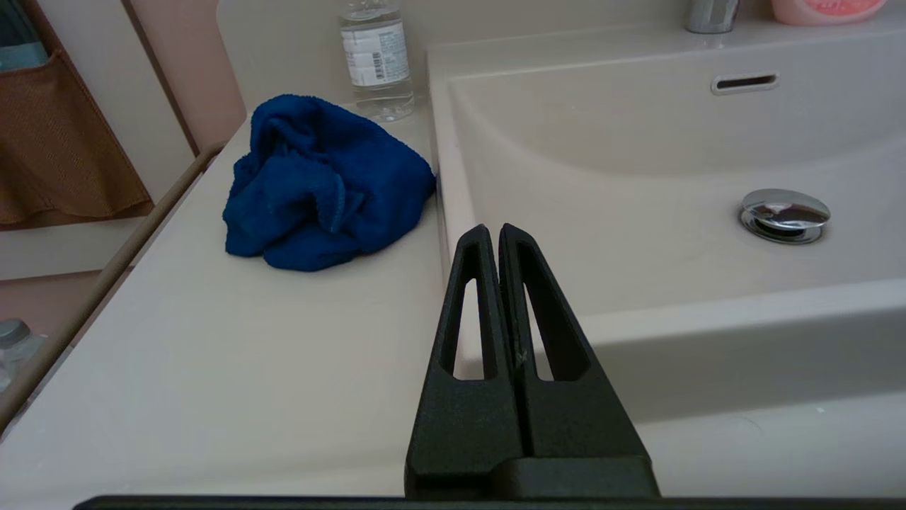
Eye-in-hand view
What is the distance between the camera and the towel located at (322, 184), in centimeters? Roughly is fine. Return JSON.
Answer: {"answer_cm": 27}
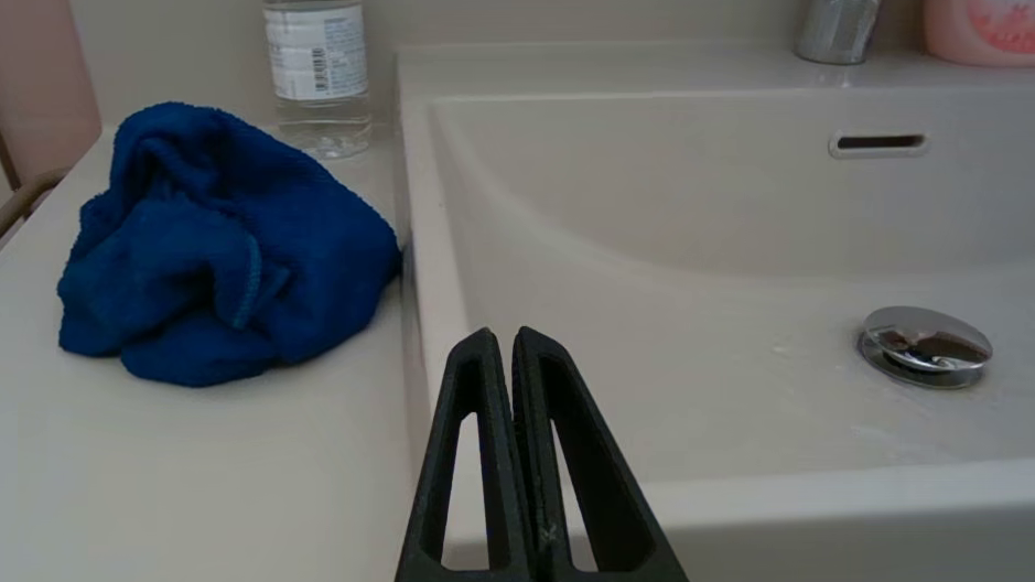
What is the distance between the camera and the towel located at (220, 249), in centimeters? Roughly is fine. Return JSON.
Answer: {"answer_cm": 26}
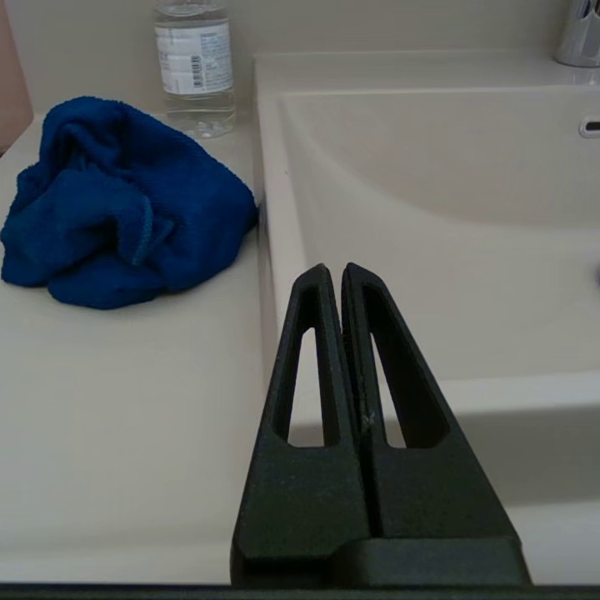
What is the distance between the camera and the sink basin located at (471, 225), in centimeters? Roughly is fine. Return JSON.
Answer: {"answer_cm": 49}
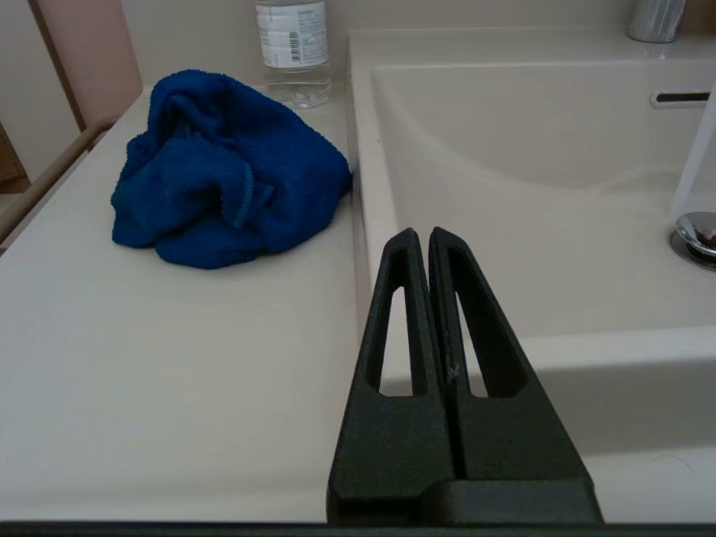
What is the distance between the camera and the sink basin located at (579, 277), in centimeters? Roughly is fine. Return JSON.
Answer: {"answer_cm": 39}
